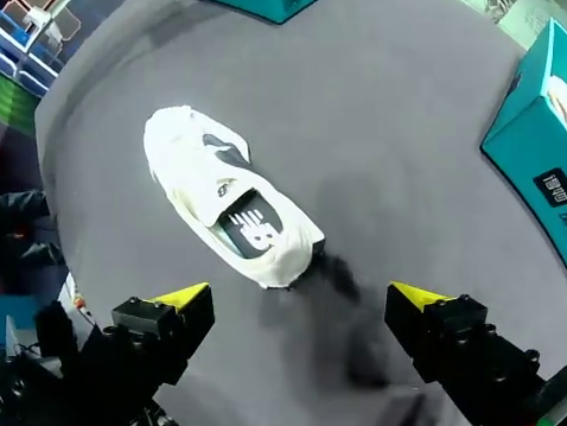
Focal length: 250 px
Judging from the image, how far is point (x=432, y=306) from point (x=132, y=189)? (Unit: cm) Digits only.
40.8
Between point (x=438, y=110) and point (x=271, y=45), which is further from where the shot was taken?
point (x=271, y=45)
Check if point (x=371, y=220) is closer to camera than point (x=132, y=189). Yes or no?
yes
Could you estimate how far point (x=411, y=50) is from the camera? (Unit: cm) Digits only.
30.0
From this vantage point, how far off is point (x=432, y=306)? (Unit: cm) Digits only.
6.7
